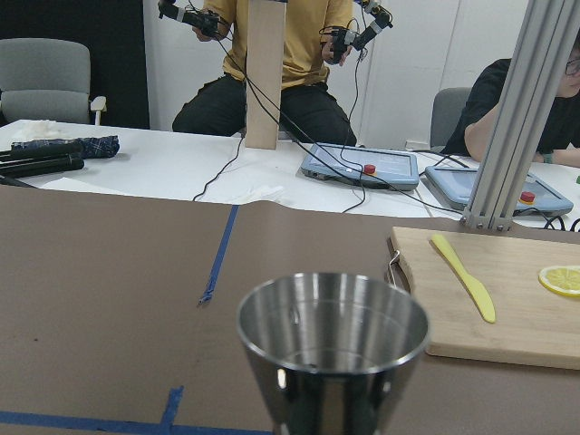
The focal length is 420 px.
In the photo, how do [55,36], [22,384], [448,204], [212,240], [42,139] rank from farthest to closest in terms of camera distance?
[55,36]
[42,139]
[448,204]
[212,240]
[22,384]

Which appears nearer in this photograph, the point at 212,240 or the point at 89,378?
the point at 89,378

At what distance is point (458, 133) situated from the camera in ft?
4.602

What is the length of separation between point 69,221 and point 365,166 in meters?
0.683

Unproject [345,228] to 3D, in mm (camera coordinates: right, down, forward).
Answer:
(83, 13, 632)

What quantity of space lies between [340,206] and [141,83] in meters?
1.745

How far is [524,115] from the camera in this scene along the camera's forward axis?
0.573m

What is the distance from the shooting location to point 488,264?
1.777 feet

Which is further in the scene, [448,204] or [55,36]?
[55,36]

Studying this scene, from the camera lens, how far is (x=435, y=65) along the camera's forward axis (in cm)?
237.8

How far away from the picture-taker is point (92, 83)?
7.325 feet

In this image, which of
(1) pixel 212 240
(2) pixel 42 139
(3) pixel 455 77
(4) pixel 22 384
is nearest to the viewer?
(4) pixel 22 384

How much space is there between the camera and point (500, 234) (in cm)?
63.9

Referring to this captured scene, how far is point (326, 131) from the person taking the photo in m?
1.416

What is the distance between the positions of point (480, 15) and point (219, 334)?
246.3 centimetres

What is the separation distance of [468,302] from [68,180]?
0.824 meters

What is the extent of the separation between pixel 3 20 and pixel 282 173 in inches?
75.99

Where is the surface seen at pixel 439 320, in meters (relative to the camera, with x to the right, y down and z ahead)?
(0.154, 0.104, 0.436)

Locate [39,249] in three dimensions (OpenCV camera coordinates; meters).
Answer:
(-0.312, 0.037, 0.523)

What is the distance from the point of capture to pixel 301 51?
1530mm

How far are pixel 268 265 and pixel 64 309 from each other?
230 millimetres

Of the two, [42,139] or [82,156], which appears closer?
[82,156]

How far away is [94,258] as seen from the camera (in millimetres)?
515
